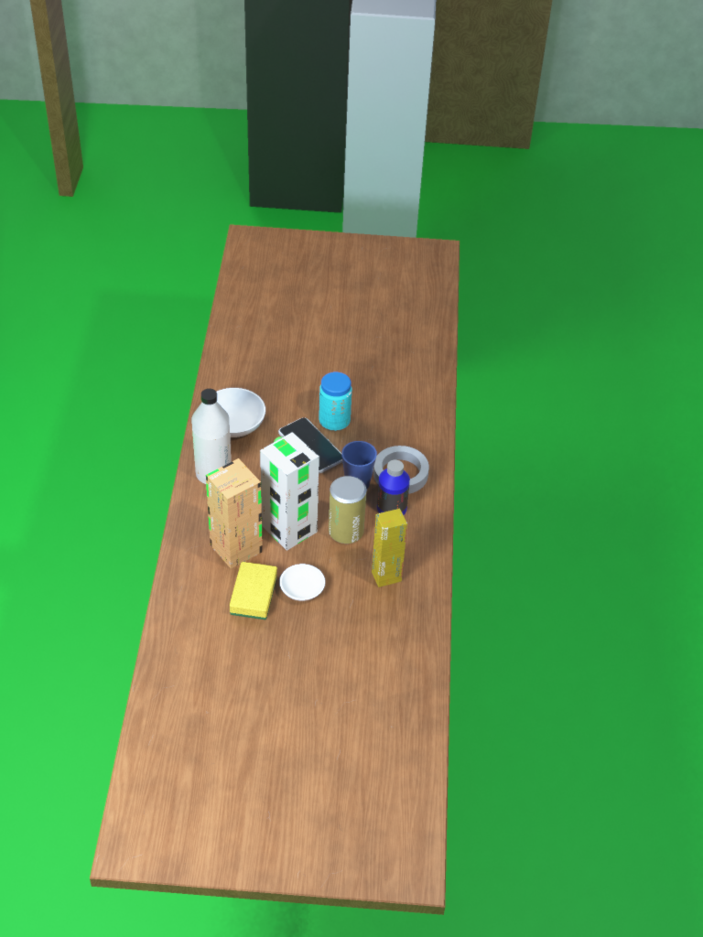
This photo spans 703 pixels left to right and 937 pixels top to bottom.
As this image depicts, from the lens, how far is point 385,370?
9.236ft

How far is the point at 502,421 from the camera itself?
155.03 inches

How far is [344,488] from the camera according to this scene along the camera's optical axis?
7.941ft

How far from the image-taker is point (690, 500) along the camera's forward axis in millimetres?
3749

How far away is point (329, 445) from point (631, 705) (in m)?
1.150

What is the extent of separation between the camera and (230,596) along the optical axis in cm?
239.8

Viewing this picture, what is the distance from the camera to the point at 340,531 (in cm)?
246.2

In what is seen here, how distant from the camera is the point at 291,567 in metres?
2.420

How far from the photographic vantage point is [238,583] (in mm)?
2383

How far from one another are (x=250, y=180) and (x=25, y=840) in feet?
7.863

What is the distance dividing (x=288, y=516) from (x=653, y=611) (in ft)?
4.683

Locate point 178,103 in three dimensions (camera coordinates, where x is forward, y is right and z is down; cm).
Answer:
(500.2, -64.7, -136.0)

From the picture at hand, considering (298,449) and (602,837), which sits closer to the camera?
(298,449)

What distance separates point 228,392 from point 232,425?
0.072m

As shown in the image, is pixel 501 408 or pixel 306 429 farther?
pixel 501 408

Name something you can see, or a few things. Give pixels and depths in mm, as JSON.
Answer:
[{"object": "bowl", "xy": [242, 410], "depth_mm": 2711}, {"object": "box", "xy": [234, 512], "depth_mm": 2337}]

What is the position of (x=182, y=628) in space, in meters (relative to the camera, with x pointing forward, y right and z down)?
(2.347, -0.296, 0.280)

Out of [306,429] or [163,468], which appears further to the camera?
[163,468]
